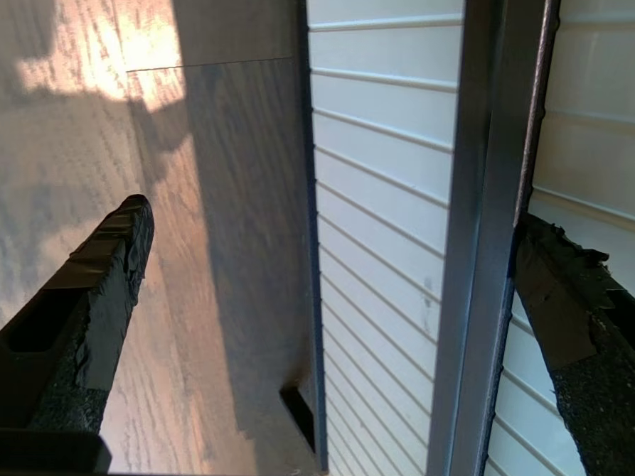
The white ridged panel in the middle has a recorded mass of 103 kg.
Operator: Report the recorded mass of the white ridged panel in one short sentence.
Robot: The recorded mass of the white ridged panel is 103 kg.
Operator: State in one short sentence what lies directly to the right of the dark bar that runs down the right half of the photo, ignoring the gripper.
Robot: Another pale, ridged panel is to the right of the dark bar.
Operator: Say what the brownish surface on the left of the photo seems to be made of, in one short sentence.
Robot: It seems to be made of wood or a wood-look material.
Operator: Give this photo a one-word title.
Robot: Panels
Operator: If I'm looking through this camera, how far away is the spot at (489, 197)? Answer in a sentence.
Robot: The photo places the spot at (489, 197) at a depth of 144 mm.
